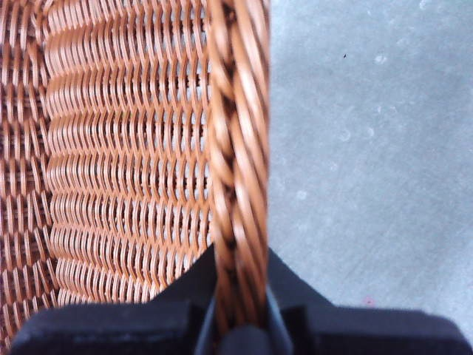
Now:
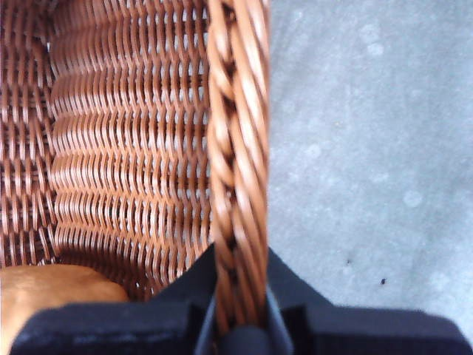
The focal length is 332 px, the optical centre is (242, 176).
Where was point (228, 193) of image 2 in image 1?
moved
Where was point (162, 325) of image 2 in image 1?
on the gripper
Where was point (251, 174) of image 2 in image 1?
moved
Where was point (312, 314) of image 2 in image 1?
on the gripper
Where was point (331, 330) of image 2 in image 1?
on the gripper
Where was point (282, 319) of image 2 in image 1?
on the gripper
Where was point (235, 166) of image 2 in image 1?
moved
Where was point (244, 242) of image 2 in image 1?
moved
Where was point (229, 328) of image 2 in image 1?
on the gripper
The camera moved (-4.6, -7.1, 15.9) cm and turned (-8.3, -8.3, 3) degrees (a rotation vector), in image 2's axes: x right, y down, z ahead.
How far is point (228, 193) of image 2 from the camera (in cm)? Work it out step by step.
In image 1: it moved, so can't triangulate
Estimated depth ≈ 8.7 cm
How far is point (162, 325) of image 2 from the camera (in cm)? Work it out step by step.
In image 1: it moves with the camera, so can't triangulate
Estimated depth ≈ 5.4 cm
